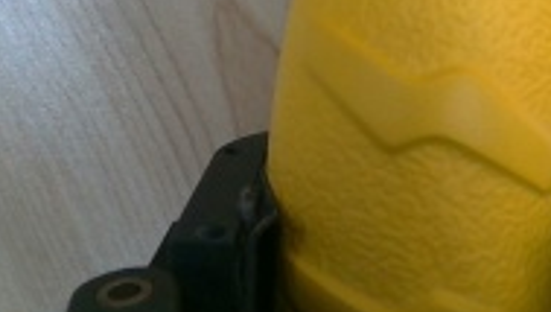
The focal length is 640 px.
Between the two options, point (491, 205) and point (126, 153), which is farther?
point (126, 153)

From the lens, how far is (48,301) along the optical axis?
12.4cm

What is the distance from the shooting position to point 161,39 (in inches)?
4.47

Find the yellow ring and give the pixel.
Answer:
(435,103)

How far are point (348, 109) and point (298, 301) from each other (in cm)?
2.2

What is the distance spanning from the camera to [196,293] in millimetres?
72

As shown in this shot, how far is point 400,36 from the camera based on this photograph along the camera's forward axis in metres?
0.058

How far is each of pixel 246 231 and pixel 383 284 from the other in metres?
0.017

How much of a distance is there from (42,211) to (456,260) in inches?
3.39

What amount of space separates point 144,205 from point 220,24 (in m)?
0.035

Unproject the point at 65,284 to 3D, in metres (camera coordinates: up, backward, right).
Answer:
(-0.024, -0.123, -0.038)

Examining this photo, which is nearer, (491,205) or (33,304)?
(491,205)

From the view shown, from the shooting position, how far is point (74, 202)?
0.121 meters

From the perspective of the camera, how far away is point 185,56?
0.113 metres

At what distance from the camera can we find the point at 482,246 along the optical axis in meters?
0.059

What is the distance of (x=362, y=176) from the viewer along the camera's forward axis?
0.061 m

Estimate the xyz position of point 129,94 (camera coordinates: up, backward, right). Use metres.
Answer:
(0.011, -0.116, -0.025)
